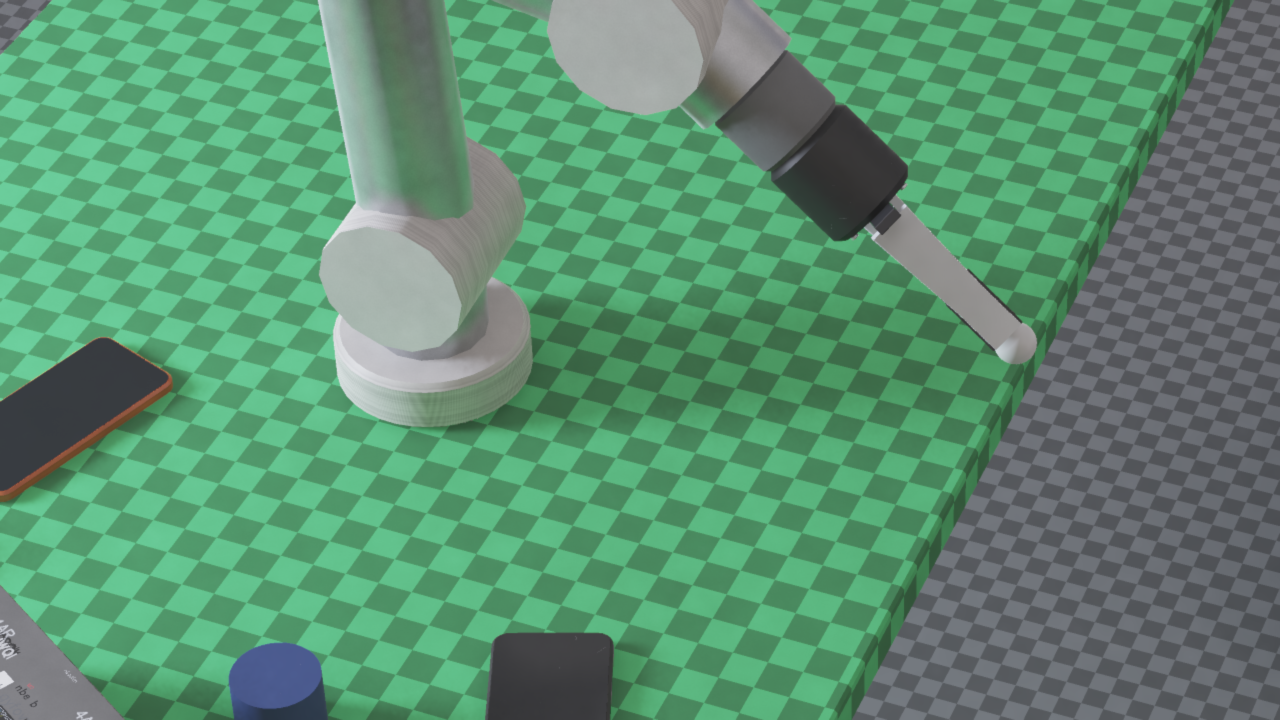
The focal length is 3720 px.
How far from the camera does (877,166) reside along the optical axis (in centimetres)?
205.1

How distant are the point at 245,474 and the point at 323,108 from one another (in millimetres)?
366

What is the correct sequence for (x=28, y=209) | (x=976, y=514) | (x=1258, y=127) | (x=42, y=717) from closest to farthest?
(x=42, y=717)
(x=28, y=209)
(x=976, y=514)
(x=1258, y=127)

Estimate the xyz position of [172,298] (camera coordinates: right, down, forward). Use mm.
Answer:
(-294, -39, 2336)

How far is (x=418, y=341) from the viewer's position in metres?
2.195

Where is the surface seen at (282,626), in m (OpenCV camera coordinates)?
(-0.203, 0.151, 2.106)

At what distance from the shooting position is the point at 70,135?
247.2cm

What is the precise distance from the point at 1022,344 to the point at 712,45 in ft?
0.807

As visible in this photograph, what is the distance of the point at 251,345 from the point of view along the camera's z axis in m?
2.298

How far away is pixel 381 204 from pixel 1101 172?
0.511m

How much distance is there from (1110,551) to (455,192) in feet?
4.470

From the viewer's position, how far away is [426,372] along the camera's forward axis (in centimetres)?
221.8

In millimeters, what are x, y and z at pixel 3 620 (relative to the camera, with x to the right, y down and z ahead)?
(-344, 141, 2012)

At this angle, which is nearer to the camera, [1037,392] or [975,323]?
[975,323]

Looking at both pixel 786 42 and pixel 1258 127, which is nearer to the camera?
pixel 786 42

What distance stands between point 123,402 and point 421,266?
0.730 feet

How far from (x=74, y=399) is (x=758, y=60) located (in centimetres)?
49.9

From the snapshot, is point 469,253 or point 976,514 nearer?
point 469,253

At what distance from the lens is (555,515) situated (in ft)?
7.116

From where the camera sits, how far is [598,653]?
2.069 metres

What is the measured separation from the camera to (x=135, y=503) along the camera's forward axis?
7.186 ft

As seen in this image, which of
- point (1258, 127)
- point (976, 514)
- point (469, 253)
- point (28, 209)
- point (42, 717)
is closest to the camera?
point (42, 717)

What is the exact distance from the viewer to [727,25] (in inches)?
79.96
